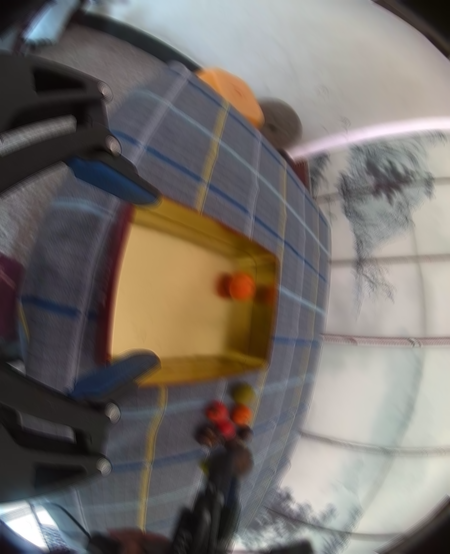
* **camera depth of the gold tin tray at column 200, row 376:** 223 mm.
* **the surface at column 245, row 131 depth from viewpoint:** 371 mm.
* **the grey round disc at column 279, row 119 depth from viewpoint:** 1190 mm.
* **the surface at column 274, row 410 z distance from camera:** 408 mm.
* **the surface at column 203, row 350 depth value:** 276 mm.
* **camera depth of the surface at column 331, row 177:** 1267 mm.
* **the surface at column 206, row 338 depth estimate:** 280 mm.
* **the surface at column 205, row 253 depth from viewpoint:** 284 mm.
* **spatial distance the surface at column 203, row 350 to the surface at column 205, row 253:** 131 mm.
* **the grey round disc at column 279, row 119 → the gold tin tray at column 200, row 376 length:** 1664 mm.
